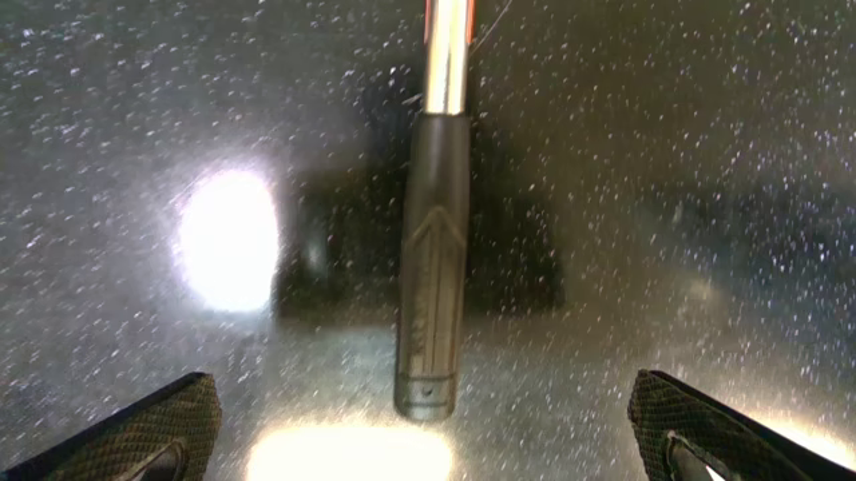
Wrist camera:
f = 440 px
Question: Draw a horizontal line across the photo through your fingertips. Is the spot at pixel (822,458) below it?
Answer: Yes.

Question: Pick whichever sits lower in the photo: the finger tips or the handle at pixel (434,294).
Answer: The finger tips.

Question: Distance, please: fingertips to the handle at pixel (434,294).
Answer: About 2.1 cm.

